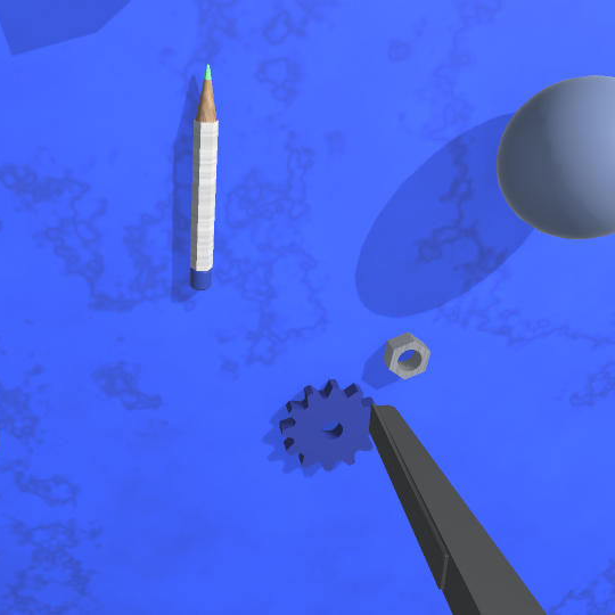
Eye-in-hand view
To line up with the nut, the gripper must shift right.
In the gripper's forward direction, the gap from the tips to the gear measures 220 millimetres.
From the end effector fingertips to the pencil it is 212 millimetres.
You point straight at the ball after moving 147 millimetres right and 6 millimetres up.
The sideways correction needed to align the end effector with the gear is 73 millimetres right.
